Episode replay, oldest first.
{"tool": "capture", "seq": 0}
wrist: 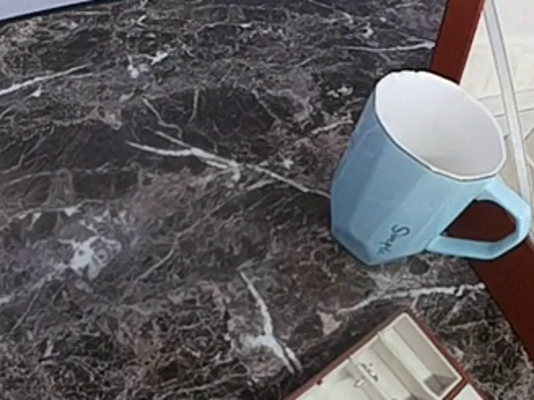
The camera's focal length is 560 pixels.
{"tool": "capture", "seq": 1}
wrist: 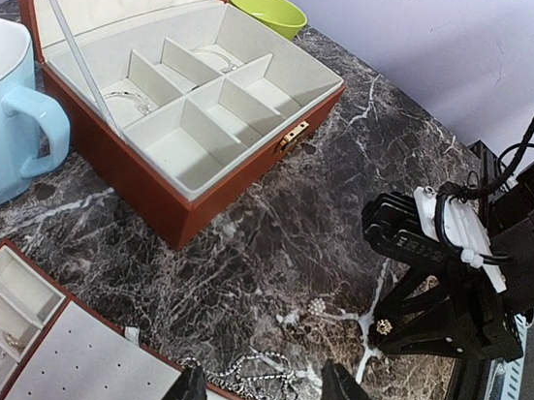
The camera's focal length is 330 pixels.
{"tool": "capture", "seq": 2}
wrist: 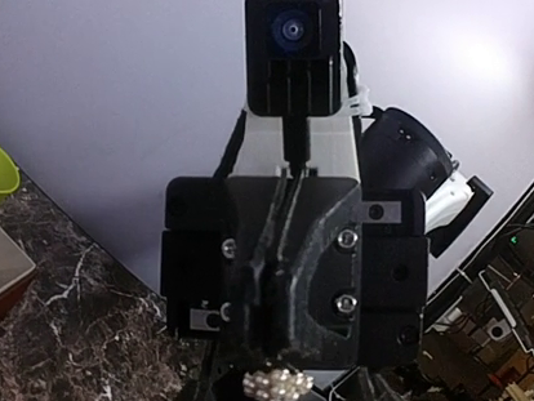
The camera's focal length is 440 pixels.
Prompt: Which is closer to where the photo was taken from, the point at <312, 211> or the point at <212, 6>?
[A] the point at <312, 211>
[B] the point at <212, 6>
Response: A

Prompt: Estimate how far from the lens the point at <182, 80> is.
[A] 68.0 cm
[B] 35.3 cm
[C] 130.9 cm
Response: A

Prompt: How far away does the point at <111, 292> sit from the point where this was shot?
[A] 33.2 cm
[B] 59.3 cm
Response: B

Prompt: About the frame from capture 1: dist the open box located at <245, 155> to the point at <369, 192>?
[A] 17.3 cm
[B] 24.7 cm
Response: A

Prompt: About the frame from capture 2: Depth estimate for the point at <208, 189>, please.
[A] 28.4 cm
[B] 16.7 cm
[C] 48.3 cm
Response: B

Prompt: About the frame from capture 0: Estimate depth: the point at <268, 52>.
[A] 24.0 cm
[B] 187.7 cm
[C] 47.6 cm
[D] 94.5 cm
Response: C

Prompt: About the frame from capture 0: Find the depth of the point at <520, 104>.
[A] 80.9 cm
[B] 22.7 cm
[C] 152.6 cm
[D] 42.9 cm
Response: D

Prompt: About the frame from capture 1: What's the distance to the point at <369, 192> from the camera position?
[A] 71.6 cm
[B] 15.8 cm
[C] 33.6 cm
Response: C

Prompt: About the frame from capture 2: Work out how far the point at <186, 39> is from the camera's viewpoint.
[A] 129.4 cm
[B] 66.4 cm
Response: B

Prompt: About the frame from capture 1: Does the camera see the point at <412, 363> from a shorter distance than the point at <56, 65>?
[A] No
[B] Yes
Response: A

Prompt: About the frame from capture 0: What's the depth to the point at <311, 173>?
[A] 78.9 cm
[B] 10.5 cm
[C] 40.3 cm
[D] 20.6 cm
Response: C

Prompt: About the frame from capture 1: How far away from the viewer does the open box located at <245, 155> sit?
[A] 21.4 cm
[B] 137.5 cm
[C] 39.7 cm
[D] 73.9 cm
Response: A

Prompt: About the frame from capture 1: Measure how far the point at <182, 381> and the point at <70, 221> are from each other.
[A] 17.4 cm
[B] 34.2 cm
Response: A

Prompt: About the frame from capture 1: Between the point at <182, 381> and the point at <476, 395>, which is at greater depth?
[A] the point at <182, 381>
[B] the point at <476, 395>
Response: B

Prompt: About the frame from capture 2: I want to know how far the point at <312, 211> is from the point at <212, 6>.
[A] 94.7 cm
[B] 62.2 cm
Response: B

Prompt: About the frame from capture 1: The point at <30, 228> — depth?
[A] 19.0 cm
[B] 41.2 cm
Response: A

